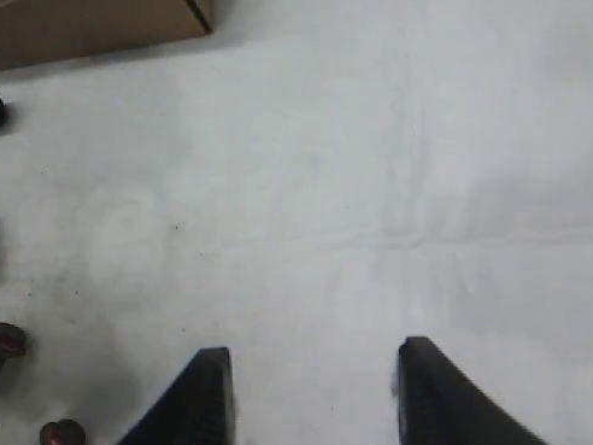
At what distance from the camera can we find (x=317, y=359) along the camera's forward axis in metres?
0.24

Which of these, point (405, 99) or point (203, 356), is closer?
point (203, 356)

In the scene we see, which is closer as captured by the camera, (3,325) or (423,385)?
(423,385)

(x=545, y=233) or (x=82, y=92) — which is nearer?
(x=545, y=233)

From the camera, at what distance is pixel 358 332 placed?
0.792 feet

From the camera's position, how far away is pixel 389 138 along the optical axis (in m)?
0.26

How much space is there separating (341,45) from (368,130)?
4.4 cm

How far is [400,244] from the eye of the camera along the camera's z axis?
245 millimetres

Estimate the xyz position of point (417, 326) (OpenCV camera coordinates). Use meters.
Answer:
(0.048, 0.041, 0.237)

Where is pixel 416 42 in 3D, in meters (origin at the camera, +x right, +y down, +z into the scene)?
(0.053, -0.080, 0.260)

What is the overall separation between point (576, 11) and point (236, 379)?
0.21 metres

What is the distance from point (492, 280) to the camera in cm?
23.4

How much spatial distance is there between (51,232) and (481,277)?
0.641 ft

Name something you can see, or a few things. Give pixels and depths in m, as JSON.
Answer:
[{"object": "cardboard box", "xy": [72, 19], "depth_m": 0.272}]

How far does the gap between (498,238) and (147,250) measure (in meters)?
0.15

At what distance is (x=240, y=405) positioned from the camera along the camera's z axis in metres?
0.25

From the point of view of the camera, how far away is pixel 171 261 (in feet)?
0.87

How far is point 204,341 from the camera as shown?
256 mm
